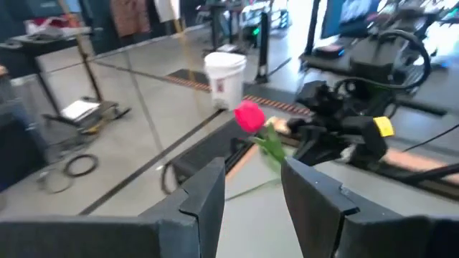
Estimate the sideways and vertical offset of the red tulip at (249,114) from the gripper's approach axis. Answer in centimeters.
right: 1.5 centimeters / down: 3.6 centimeters
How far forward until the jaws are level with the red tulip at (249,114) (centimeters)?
22.8 centimeters
